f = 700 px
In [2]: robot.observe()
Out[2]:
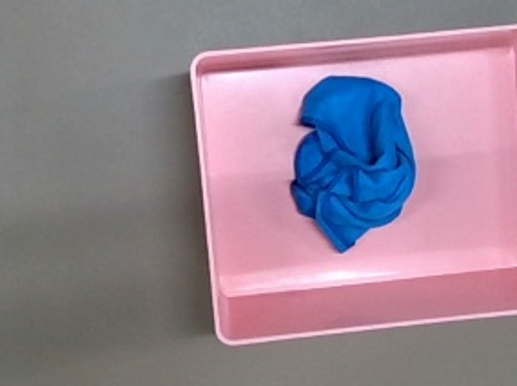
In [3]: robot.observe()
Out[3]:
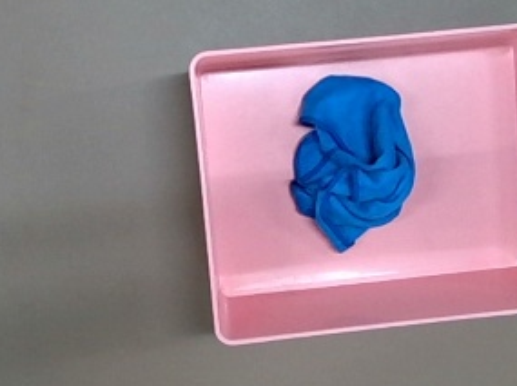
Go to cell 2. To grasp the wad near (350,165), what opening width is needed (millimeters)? 108 millimetres
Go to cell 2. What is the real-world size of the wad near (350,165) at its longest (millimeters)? 158 millimetres
